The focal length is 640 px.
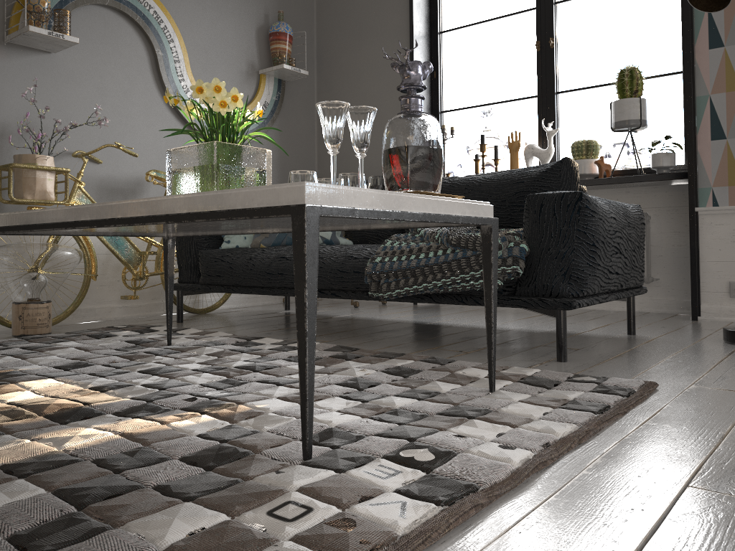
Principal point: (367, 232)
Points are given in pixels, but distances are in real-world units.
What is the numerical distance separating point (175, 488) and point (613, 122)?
3330mm

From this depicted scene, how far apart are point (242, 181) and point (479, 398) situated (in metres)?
0.86

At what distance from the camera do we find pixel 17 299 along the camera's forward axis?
2880mm

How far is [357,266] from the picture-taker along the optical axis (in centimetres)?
265

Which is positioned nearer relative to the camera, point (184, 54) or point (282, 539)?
point (282, 539)

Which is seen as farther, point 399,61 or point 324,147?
point 324,147

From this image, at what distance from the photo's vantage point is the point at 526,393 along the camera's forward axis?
1630 mm

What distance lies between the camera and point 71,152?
11.6 feet

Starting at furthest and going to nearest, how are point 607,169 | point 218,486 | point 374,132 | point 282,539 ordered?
1. point 374,132
2. point 607,169
3. point 218,486
4. point 282,539

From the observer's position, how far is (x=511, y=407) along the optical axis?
1.46m

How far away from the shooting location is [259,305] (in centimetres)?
450

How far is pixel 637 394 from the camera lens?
161 centimetres

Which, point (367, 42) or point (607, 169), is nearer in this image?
point (607, 169)

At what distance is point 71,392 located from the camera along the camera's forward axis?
1.70 m

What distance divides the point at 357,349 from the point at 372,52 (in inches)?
119

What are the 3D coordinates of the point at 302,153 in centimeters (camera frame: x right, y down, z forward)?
(-51, -62, 500)

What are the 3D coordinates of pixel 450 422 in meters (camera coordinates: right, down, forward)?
(0.17, 0.40, 1.34)

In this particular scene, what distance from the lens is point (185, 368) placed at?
202 centimetres

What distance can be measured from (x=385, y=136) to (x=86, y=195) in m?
2.34

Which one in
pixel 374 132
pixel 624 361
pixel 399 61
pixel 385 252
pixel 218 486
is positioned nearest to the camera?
pixel 218 486

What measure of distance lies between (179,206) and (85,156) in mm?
2332

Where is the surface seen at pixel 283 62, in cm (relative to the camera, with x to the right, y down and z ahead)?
(-61, -123, 460)

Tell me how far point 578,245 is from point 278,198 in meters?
1.35
